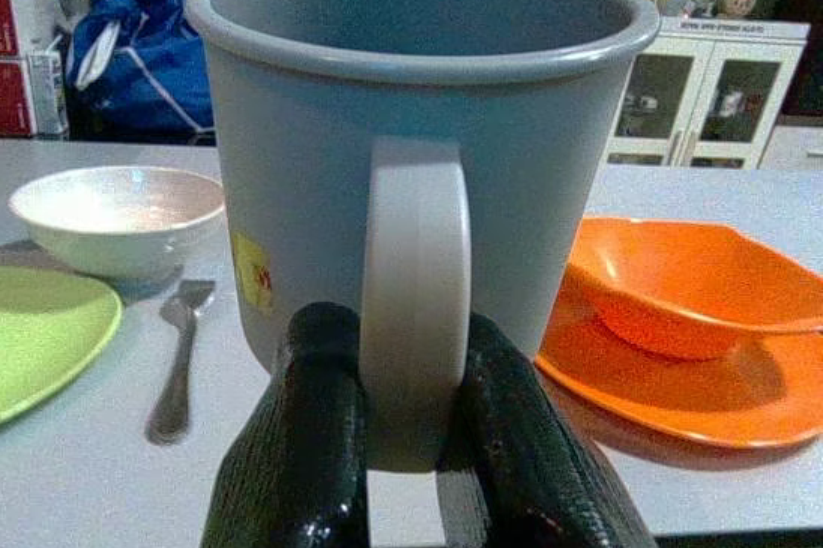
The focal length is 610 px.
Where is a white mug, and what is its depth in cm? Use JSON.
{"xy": [413, 102], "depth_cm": 8.1}
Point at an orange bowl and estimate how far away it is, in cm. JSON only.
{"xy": [684, 290], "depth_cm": 45.5}
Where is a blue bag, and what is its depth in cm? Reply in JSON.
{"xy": [137, 57], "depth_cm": 88.7}
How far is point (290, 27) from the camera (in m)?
0.13
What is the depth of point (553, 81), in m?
0.08
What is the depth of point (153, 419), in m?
0.32
